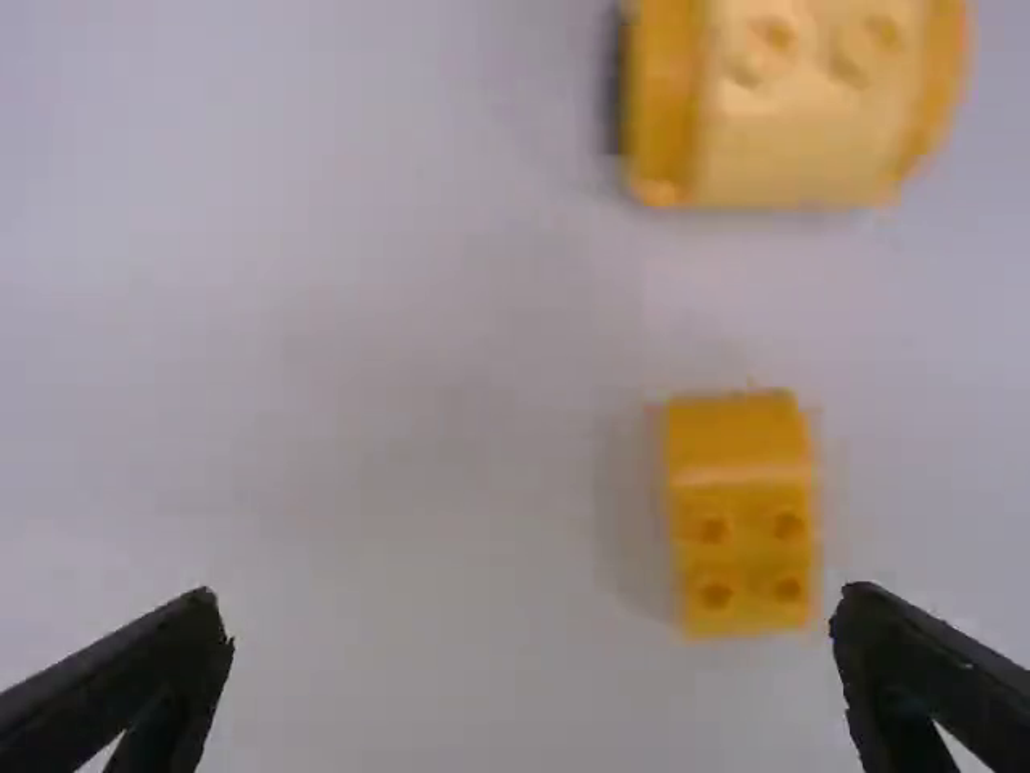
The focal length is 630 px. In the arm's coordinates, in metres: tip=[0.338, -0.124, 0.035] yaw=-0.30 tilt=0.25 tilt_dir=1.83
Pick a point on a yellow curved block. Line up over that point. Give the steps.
Yellow curved block: pixel (766, 103)
Going straight down, the gripper lands at: (566, 468)
Gap right in the image ~ 0.034 m
Gap up in the image ~ 0.077 m
Image right, in the arm's axes = (cos(yaw), sin(yaw)) = (cos(-0.30), sin(-0.30)) = (0.955, -0.296)
Image up, in the arm's axes = (-sin(yaw), cos(yaw)) = (0.296, 0.955)
Move = gap right * image right + gap up * image up = 0.034 * (0.955, -0.296) + 0.077 * (0.296, 0.955) = (0.055, 0.063) m
New position = tip + move = (0.338, -0.124) + (0.055, 0.063) = (0.393, -0.061) m
Distance to move = sqrt(0.055**2 + 0.063**2) = 0.084 m
Already lined up (within 0.02 m)? 0.084 >= 0.02, so no
